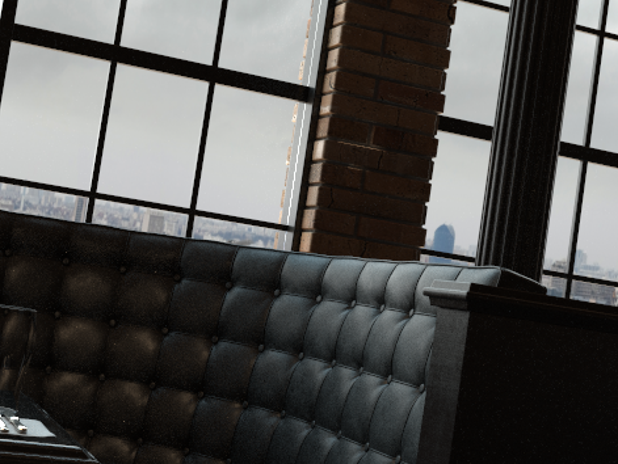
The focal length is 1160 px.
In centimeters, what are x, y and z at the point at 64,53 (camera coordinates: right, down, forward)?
(-90, -66, 427)

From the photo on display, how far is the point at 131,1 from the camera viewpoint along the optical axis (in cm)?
436

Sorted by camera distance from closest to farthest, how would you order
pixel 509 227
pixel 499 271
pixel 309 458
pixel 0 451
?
1. pixel 0 451
2. pixel 499 271
3. pixel 309 458
4. pixel 509 227

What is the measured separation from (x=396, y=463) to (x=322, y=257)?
0.90 m

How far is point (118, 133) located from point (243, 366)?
4.15 ft

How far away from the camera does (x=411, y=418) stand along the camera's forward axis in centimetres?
270

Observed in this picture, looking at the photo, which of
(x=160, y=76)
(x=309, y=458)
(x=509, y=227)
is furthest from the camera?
(x=160, y=76)

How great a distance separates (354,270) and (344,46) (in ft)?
4.75

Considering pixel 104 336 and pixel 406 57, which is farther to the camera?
pixel 406 57

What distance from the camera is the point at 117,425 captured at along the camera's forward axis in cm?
356

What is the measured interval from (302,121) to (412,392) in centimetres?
205

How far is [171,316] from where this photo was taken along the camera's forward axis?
3.64 metres

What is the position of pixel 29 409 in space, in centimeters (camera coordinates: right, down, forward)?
(-58, 37, 241)

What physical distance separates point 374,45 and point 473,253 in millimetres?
1004

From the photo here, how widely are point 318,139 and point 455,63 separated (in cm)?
74

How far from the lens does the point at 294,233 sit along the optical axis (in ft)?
14.8

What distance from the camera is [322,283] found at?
134 inches

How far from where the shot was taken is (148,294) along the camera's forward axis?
3.66 meters

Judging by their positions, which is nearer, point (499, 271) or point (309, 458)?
point (499, 271)

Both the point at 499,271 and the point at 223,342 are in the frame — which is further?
the point at 223,342

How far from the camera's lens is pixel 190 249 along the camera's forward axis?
3689 mm

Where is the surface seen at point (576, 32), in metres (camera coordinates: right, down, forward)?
(1.16, -0.87, 5.09)

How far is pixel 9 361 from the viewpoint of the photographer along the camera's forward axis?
90.3 inches
